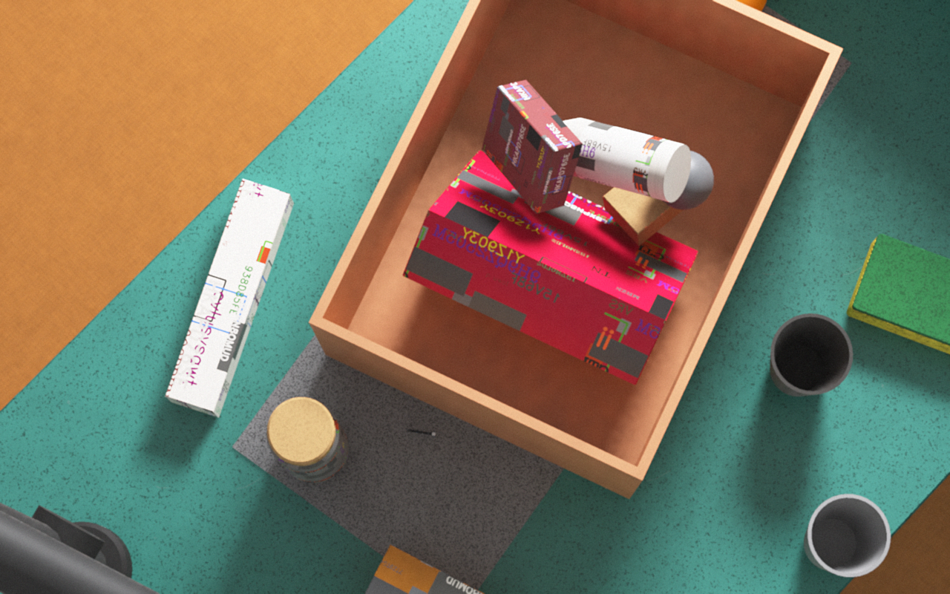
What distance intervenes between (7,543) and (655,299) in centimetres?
59.8

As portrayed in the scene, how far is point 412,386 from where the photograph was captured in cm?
182.2

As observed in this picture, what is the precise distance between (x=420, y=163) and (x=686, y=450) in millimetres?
347

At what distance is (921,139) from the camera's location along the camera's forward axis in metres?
1.931

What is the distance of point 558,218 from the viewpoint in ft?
5.979

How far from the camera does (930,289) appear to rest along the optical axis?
6.127 feet

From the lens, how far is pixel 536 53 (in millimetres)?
1945

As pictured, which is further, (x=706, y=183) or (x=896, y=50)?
(x=896, y=50)

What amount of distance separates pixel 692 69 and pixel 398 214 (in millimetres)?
305

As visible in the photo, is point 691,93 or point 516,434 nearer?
point 516,434

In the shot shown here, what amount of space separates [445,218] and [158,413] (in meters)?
0.344

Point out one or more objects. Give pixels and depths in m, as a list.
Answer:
- cup (847,536): 1.862 m
- box (550,269): 1.734 m

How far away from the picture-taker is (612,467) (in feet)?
5.623

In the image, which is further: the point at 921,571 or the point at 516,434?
the point at 921,571

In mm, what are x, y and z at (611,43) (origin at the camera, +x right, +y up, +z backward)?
(126, 233, -1946)

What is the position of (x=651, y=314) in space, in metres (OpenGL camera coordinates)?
(0.144, -0.014, -1.725)

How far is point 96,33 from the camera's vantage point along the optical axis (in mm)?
2772

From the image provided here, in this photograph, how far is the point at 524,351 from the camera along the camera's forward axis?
1894 mm
